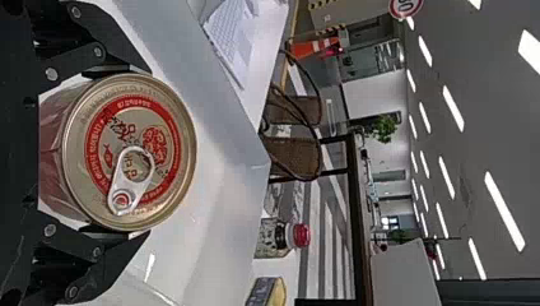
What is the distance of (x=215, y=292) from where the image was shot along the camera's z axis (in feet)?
1.097

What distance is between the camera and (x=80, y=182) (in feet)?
0.361
